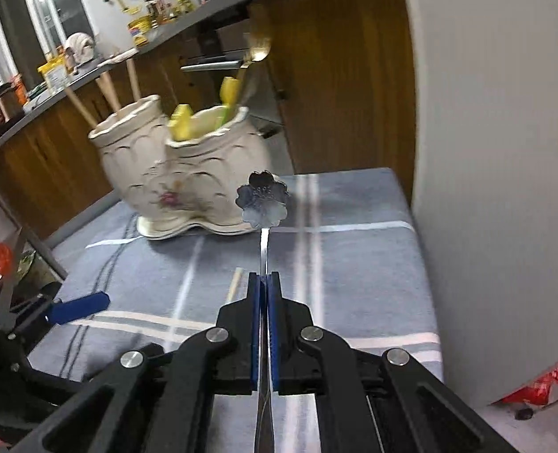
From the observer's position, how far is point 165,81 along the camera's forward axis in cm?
128.5

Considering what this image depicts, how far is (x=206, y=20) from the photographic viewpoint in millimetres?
648

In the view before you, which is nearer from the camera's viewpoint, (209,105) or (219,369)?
(219,369)

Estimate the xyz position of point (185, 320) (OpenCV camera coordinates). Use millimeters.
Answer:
(-82, 85, 221)

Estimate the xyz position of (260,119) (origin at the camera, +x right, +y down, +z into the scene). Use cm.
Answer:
(-5.1, -30.5, 73.6)

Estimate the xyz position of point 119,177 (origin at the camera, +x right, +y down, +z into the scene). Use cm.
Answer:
(-15.3, -4.6, 22.7)

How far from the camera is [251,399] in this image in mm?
161

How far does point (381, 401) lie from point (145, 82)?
1624 mm

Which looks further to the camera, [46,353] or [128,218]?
[128,218]

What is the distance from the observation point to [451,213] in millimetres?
243

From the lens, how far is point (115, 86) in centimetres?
112.6

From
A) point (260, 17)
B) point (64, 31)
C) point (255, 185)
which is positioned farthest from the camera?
point (64, 31)

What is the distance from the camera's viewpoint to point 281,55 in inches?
19.15

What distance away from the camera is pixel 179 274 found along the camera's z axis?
26.4 centimetres

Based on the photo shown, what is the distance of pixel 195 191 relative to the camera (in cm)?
23.0

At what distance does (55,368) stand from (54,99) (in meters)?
1.438

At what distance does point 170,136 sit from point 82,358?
0.244 meters

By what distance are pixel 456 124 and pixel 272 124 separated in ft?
1.869

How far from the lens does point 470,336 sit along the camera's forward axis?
0.257 meters

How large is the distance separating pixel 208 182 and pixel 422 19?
9.26 inches

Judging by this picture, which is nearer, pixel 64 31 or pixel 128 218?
pixel 128 218

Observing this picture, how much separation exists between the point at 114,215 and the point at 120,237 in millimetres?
71

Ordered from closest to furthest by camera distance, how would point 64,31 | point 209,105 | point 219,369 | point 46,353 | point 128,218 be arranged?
1. point 219,369
2. point 46,353
3. point 128,218
4. point 209,105
5. point 64,31
